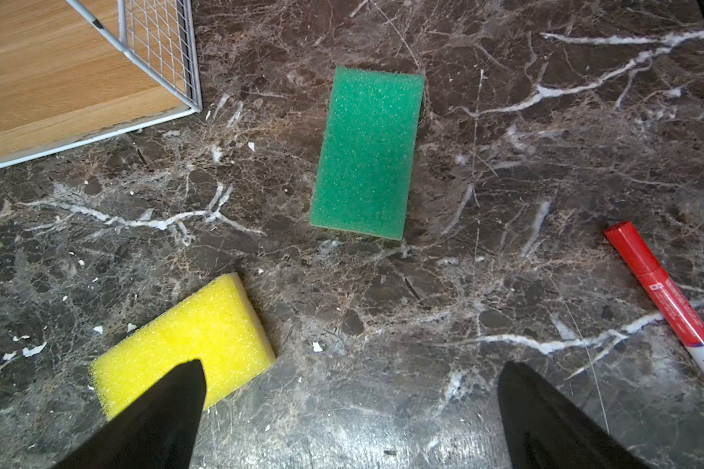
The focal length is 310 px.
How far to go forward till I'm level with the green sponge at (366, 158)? 6.0in
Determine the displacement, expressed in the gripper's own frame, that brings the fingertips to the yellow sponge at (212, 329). left 3.6in, down 3.1in, forward 3.6in
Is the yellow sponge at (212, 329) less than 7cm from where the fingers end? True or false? false
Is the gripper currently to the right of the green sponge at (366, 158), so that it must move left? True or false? false
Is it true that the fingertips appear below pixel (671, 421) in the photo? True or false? false
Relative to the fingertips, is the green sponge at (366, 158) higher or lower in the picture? higher
